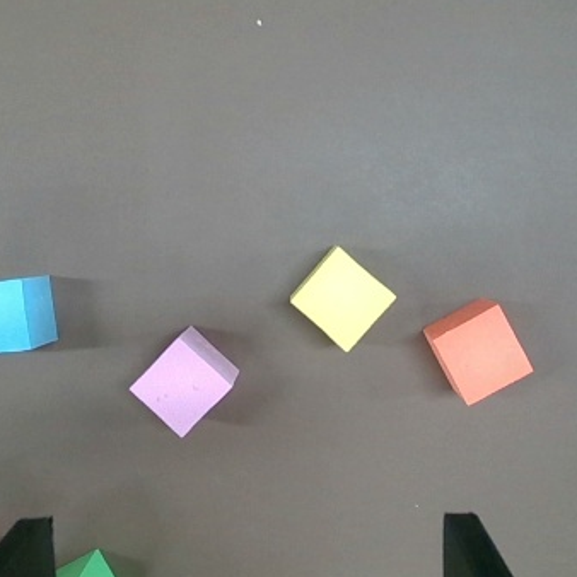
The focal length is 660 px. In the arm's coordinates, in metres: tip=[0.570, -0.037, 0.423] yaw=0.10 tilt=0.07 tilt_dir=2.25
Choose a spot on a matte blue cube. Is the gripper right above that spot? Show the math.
Matte blue cube: at (2, 316)
Spot straight below the gripper: (296, 327)
Error right in the image ≈ -0.235 m
Error up in the image ≈ 0.019 m
Image right, in the arm's axes = (cos(yaw), sin(yaw)) = (cos(0.10), sin(0.10)) = (0.995, 0.100)
Image up, in the arm's axes = (-sin(yaw), cos(yaw)) = (-0.100, 0.995)
Move = error right * image right + error up * image up = -0.235 * (0.995, 0.100) + 0.019 * (-0.100, 0.995) = (-0.236, -0.005) m
New position = tip + move = (0.570, -0.037) + (-0.236, -0.005) = (0.334, -0.042) m
Distance to move = sqrt((-0.236)^2 + (-0.005)^2) = 0.236 m
Lined up (within 0.02 m)? 0.236 >= 0.02, so no
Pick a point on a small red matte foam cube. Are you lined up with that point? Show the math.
Small red matte foam cube: at (477, 347)
Spot straight below the gripper: (296, 327)
Error right in the image ≈ 0.147 m
Error up in the image ≈ -0.012 m
Image right, in the arm's axes = (cos(yaw), sin(yaw)) = (cos(0.10), sin(0.10)) = (0.995, 0.100)
Image up, in the arm's axes = (-sin(yaw), cos(yaw)) = (-0.100, 0.995)
Move = error right * image right + error up * image up = 0.147 * (0.995, 0.100) + (-0.012) * (-0.100, 0.995) = (0.147, 0.003) m
New position = tip + move = (0.570, -0.037) + (0.147, 0.003) = (0.717, -0.034) m
Distance to move = sqrt(0.147^2 + 0.003^2) = 0.147 m
Lined up (within 0.02 m)? 0.147 >= 0.02, so no
